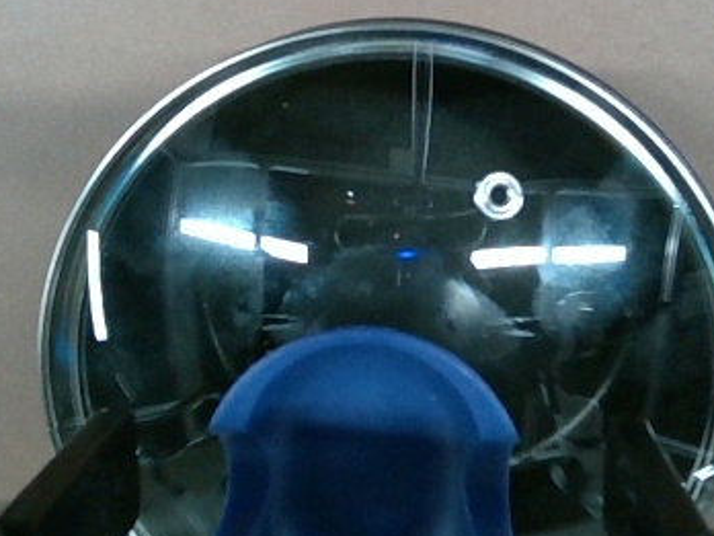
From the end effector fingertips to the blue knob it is 1.6 cm.
